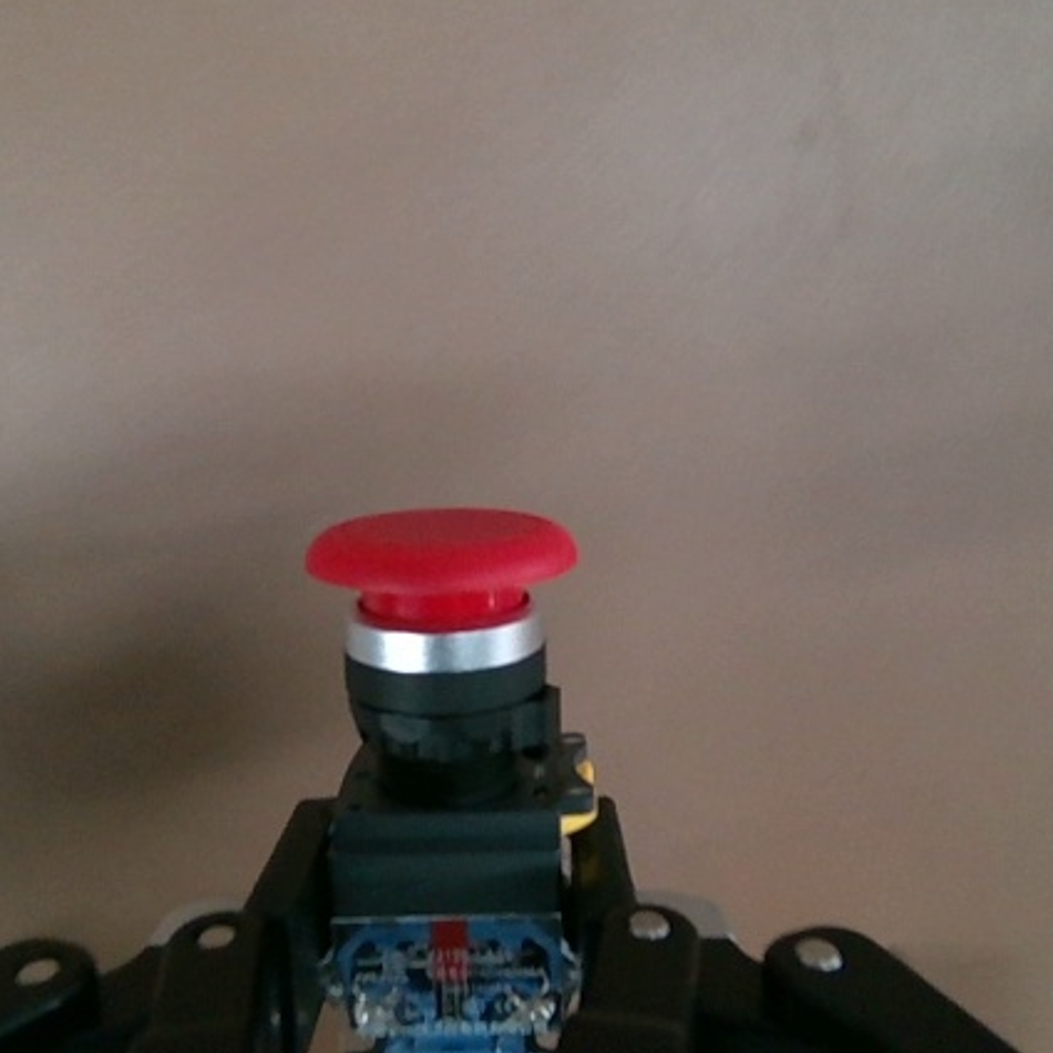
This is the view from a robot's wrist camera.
* **length estimate for the round red cap at (x=453, y=567):** 0.036 m
